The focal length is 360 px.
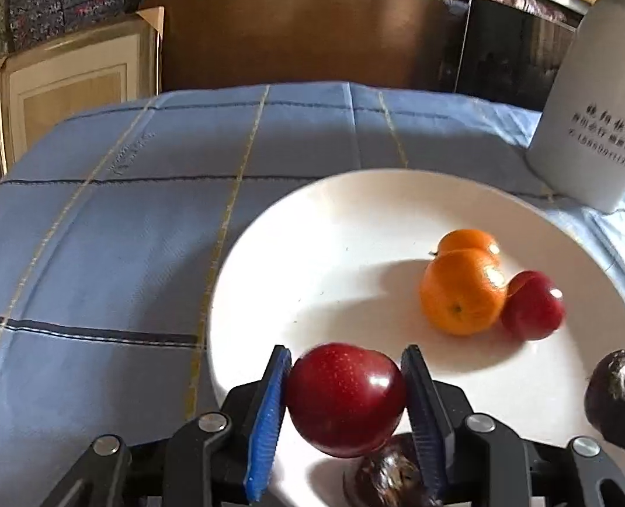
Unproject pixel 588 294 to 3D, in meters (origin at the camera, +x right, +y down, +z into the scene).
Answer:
(0.191, 0.027, 0.195)

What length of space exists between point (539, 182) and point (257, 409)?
38.6 cm

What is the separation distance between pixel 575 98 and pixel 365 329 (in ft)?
1.074

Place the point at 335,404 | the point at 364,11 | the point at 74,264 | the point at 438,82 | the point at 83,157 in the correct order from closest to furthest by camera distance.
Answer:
1. the point at 335,404
2. the point at 74,264
3. the point at 83,157
4. the point at 364,11
5. the point at 438,82

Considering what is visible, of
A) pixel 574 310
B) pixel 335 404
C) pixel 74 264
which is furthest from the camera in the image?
pixel 74 264

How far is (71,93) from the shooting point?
2.716ft

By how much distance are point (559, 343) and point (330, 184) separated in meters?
0.186

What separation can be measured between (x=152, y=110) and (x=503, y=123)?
48.7cm

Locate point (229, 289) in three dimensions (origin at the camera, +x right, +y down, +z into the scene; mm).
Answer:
(-41, 17, 171)

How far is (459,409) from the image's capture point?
0.263 feet

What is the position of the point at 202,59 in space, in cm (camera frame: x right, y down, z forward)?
(-32.4, -55.7, 89.2)

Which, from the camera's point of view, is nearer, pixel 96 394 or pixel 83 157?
pixel 96 394

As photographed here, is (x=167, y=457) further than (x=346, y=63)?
No

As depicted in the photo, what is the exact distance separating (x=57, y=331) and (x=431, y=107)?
497mm

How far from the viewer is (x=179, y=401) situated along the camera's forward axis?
163 mm

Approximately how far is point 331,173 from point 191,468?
11.33 inches

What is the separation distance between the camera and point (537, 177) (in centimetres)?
34.6

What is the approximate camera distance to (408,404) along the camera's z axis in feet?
0.324

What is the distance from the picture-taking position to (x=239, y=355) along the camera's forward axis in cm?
15.3

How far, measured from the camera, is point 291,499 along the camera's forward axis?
10.1cm

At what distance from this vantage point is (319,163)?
33.2 centimetres

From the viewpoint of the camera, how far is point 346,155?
0.345 metres
